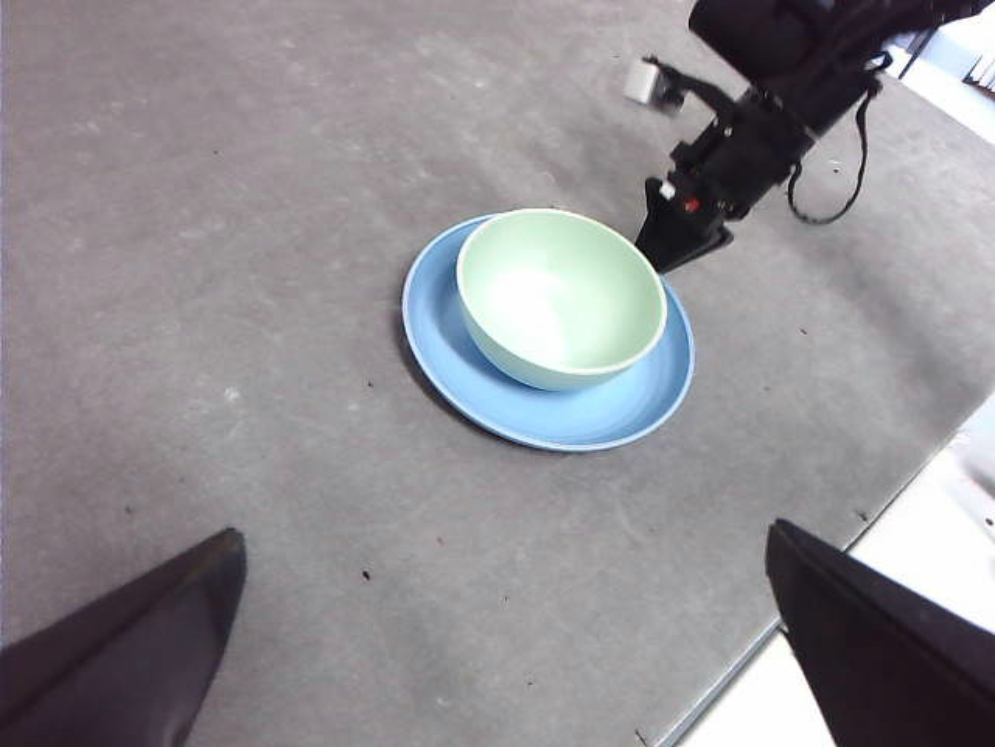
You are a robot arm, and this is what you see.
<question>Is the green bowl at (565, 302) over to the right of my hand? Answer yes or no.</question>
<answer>Yes</answer>
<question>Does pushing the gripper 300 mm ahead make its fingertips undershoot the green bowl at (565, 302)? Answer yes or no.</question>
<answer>Yes</answer>
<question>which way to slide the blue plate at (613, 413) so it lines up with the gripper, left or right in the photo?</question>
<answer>left</answer>
